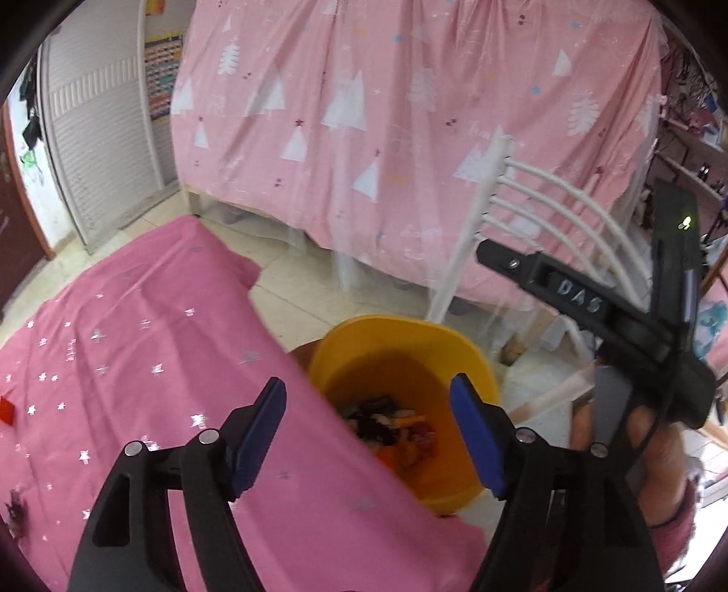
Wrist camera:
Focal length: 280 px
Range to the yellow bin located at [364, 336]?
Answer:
0.352 m
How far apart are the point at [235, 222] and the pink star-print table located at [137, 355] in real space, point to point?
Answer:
1.525 m
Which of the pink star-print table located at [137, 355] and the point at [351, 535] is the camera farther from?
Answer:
the pink star-print table located at [137, 355]
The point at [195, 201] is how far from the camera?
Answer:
1.410 m
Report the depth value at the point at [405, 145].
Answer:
0.768 m
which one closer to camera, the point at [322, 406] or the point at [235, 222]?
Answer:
the point at [322, 406]
